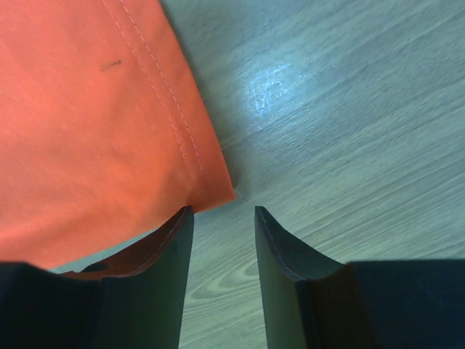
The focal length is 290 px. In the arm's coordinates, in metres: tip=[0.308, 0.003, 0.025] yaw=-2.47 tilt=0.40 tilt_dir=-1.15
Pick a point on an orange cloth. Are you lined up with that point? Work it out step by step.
Orange cloth: pixel (109, 143)
Where the gripper would land: (221, 200)
Error right in the image ≈ -0.053 m
Error up in the image ≈ 0.037 m
Image right, in the arm's axes = (cos(yaw), sin(yaw)) = (cos(-2.47), sin(-2.47)) = (-0.783, -0.622)
Image up, in the arm's axes = (-sin(yaw), cos(yaw)) = (0.622, -0.783)
Move = error right × image right + error up × image up = -0.053 × (-0.783, -0.622) + 0.037 × (0.622, -0.783) = (0.065, 0.004) m
New position = tip + move = (0.308, 0.003) + (0.065, 0.004) = (0.373, 0.007) m
Distance to move = √(0.065² + 0.004²) = 0.065 m
Lined up (within 0.02 m)? 0.065 ≥ 0.02, so no
